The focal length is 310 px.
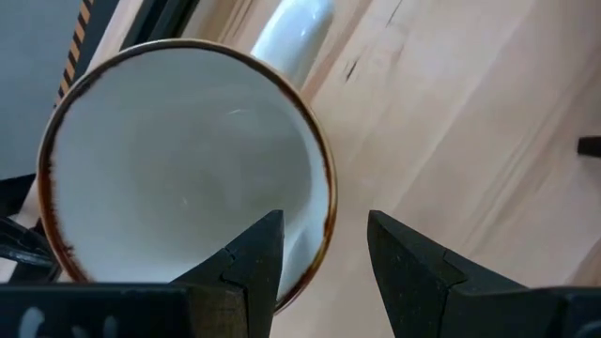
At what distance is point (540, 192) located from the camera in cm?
20.6

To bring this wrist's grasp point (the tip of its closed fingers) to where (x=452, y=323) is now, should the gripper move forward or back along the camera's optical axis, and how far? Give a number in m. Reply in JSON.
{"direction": "back", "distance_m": 0.051}

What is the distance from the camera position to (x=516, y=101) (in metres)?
0.198

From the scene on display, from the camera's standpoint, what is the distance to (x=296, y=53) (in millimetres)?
100

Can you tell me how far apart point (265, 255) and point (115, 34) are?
0.190 m

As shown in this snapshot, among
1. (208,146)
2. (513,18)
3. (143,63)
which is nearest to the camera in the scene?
(143,63)

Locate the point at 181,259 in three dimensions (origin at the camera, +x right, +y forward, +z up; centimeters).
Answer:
(-4.8, 11.9, -3.5)

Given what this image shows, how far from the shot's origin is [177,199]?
0.399 feet

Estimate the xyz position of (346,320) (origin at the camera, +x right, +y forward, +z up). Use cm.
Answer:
(3.3, 22.3, -11.0)

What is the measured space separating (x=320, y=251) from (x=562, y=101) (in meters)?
0.208

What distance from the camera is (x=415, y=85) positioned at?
198mm

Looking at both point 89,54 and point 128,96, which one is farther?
point 89,54

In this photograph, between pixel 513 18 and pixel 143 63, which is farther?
pixel 513 18

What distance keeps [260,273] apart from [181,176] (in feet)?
0.228

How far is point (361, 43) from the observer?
0.641 feet

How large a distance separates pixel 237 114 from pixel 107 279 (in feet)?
0.238

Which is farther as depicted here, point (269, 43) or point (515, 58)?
point (515, 58)

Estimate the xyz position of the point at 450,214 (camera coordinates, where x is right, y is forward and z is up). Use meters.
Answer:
(0.102, 0.210, -0.030)

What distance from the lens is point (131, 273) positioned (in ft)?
0.357

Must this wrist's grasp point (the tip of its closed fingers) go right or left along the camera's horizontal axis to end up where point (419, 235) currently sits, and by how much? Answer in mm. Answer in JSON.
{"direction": "right", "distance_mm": 22}

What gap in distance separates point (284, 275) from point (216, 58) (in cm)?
7.0

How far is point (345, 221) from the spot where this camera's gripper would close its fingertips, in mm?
105

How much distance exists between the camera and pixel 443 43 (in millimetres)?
194

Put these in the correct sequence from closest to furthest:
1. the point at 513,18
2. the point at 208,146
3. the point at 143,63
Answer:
1. the point at 143,63
2. the point at 208,146
3. the point at 513,18

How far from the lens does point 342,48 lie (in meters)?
0.196

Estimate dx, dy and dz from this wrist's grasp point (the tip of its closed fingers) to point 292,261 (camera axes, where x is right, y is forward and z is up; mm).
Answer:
(-13, -11, -10)

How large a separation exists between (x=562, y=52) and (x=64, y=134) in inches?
10.56
